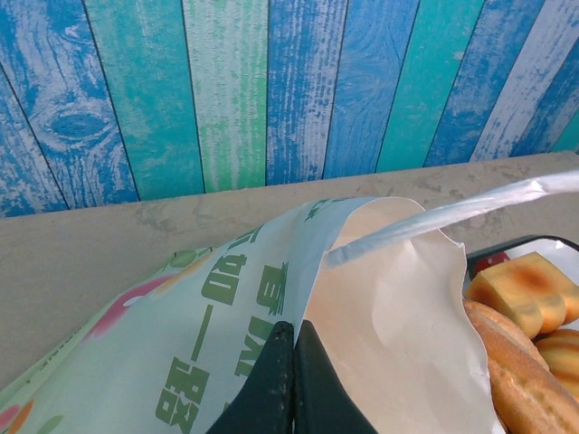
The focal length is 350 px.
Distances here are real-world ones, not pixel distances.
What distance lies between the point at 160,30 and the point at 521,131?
61.3 cm

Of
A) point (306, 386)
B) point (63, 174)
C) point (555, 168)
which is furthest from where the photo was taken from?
point (555, 168)

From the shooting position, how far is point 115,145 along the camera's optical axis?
0.454 meters

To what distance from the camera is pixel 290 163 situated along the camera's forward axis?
54.7 centimetres

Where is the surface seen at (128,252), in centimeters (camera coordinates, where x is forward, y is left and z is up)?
(43.3, 20.1, -4.3)

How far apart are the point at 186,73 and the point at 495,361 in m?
0.443

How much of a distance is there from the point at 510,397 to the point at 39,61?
1.831 feet

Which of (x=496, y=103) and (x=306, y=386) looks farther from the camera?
(x=496, y=103)

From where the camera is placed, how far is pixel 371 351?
0.140 metres

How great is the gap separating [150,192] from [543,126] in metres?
0.687

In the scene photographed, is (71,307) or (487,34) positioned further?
(487,34)

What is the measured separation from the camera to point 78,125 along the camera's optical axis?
42.6 centimetres

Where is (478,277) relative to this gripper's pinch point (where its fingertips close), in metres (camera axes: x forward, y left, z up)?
(0.290, -0.205, -0.032)

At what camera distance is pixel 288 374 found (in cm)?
6.7

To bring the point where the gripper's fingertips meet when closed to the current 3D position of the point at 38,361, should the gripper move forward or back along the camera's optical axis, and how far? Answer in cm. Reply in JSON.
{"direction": "forward", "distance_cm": 23.6}

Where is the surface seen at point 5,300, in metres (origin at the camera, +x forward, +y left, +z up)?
(0.375, 0.306, -0.089)

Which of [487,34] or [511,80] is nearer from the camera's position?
[487,34]

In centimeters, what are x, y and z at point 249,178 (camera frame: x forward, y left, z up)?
(54.6, 6.5, 6.0)

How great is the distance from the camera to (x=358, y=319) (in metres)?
0.141

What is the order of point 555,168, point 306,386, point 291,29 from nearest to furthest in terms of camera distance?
point 306,386 → point 291,29 → point 555,168

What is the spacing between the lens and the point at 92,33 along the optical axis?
0.371 m

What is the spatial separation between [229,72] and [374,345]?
1.269 feet

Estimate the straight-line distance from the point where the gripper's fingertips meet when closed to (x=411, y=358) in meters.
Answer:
0.068

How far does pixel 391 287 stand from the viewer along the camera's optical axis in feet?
0.468

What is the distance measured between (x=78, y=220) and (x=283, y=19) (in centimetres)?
36.4

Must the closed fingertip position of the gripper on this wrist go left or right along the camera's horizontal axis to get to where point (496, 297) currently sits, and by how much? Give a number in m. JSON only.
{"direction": "right", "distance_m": 0.213}

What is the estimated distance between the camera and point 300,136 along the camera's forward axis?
20.51 inches
